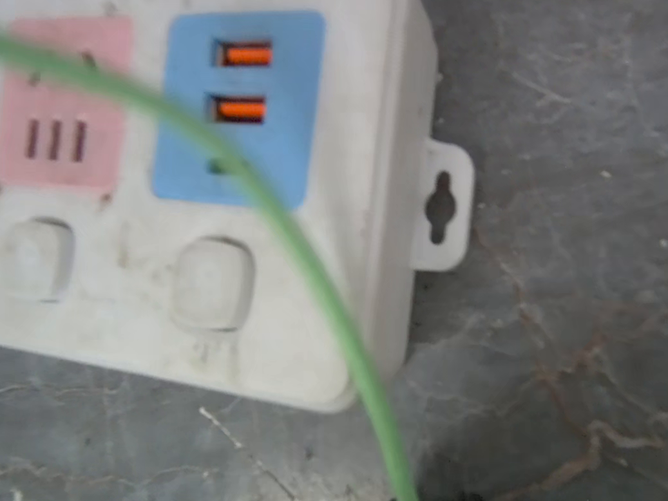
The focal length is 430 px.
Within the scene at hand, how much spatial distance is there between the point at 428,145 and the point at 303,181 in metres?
0.030

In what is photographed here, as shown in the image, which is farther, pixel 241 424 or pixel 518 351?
pixel 241 424

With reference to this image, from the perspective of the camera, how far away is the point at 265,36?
8.7 centimetres

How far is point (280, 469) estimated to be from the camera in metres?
0.111

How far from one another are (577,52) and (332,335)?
78 mm

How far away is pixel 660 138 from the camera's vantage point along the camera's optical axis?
7.9 cm

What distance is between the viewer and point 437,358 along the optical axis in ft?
0.316

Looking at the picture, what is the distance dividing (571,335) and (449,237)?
0.109 feet

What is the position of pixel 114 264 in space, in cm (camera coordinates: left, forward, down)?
(4.1, 9.7, 0.3)

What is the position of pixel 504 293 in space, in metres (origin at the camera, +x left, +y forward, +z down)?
(-0.038, 0.091, 0.009)

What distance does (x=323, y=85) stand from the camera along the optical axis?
3.17 inches

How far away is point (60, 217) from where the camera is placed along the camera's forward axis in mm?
104

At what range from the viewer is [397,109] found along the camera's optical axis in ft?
0.252

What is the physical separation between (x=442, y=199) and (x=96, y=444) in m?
0.114

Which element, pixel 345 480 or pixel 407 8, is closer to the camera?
pixel 407 8

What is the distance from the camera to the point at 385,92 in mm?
76
